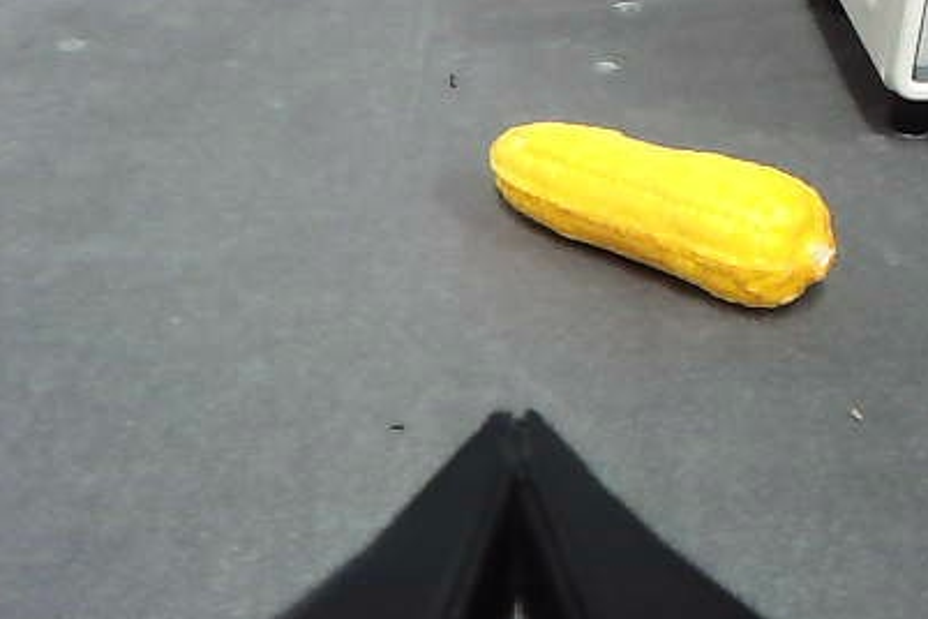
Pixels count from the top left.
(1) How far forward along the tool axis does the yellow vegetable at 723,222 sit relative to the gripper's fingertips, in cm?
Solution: 20.7 cm.
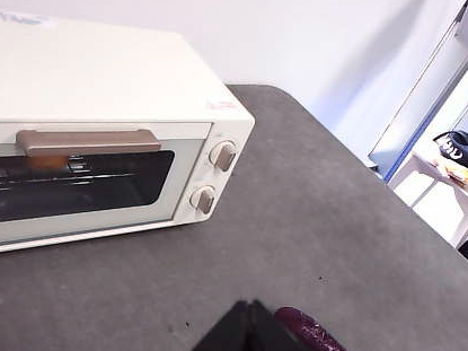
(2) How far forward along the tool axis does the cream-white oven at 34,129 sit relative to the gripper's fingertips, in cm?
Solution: 35.3 cm.
